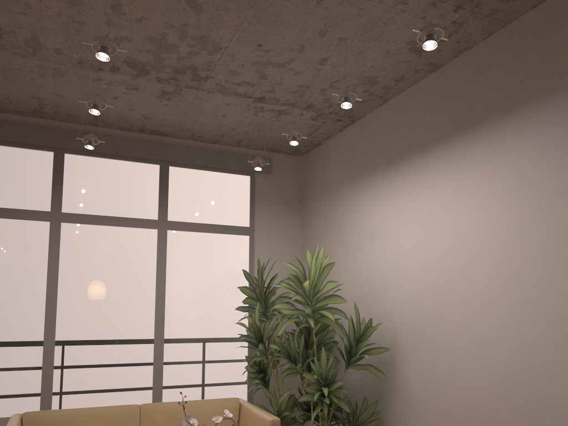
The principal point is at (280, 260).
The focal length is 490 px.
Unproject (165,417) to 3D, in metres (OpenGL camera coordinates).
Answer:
(-0.89, -1.21, -3.77)

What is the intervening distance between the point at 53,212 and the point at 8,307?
0.98 meters

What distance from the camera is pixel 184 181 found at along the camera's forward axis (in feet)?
17.3

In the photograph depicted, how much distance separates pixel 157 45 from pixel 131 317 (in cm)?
265

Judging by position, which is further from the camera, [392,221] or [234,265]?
[234,265]

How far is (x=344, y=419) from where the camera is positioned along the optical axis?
4.40m

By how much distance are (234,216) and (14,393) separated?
2.75m

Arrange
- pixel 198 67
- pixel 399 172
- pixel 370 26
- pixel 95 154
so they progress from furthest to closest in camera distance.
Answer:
pixel 95 154 > pixel 399 172 > pixel 198 67 > pixel 370 26

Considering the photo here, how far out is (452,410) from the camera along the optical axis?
3434mm

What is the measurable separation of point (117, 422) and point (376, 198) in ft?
9.28

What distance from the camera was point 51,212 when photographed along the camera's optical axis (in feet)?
15.5

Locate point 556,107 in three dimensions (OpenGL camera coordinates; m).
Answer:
(1.58, 0.88, -2.80)

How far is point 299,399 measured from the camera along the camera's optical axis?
3939mm

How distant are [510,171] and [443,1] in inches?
43.3

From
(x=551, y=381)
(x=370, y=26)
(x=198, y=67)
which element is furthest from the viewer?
(x=198, y=67)

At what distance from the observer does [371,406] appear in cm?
405

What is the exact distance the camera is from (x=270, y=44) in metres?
3.39

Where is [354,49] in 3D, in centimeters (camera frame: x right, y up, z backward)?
(52, 149, -345)

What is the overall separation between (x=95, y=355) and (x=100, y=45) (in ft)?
10.1

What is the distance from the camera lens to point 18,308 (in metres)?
4.53

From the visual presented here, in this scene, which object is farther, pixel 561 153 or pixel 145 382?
pixel 145 382

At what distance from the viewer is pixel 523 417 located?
291cm

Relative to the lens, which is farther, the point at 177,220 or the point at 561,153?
the point at 177,220
